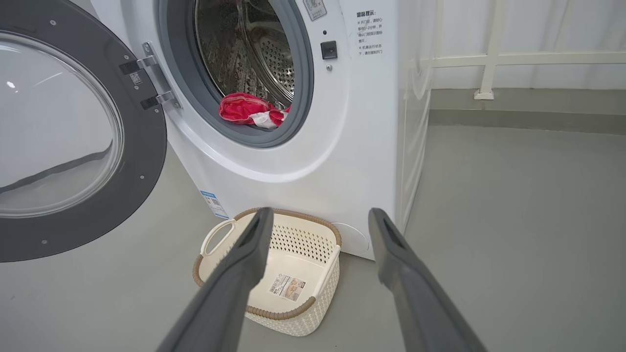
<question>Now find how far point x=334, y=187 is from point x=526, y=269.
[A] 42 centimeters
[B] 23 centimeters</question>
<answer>A</answer>
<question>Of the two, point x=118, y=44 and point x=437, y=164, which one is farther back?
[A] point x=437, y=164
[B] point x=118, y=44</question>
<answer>A</answer>
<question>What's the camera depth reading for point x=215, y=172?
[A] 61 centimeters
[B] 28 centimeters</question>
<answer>A</answer>
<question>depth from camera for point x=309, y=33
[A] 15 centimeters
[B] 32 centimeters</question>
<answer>B</answer>
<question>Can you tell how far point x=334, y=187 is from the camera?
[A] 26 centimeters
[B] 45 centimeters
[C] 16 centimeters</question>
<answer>B</answer>
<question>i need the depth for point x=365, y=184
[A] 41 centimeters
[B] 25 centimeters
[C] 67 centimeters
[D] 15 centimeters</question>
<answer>A</answer>
